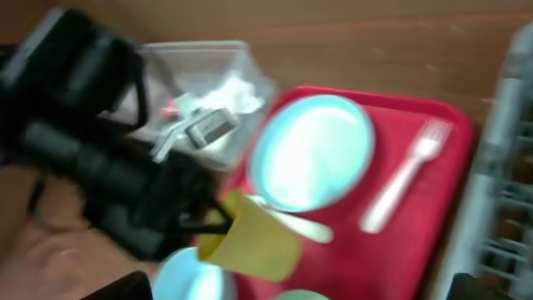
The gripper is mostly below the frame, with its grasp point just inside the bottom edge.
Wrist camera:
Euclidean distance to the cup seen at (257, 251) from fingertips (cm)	22.9
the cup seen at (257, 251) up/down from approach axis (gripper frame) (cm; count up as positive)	-13.2
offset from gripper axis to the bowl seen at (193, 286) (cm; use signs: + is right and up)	(-15.2, -25.4)
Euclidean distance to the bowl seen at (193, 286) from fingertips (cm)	39.3
